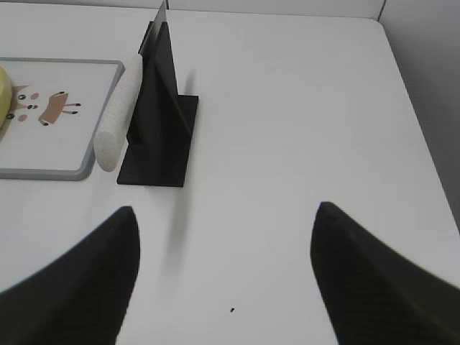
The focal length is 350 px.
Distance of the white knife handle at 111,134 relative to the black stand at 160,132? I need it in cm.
14.3 cm.
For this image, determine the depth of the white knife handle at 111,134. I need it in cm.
26.8 cm.
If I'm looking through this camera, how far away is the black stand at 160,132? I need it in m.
0.410 m.
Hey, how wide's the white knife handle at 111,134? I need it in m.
0.023 m.
